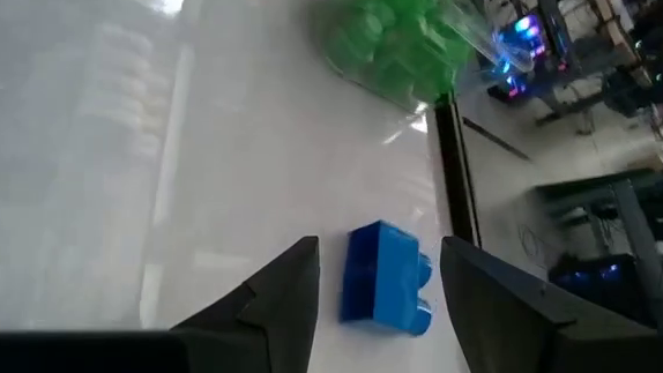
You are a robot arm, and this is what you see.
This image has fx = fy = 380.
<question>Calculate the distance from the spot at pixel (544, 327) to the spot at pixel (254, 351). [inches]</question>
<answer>1.8 inches.</answer>
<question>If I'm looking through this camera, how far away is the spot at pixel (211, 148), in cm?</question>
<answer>22.0 centimeters.</answer>
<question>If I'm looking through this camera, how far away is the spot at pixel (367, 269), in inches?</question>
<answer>9.2 inches.</answer>
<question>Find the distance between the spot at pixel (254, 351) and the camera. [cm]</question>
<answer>5.2 centimeters.</answer>
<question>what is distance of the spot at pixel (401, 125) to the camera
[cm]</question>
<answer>35.7 centimeters.</answer>
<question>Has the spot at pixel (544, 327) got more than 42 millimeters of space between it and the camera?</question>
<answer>Yes.</answer>
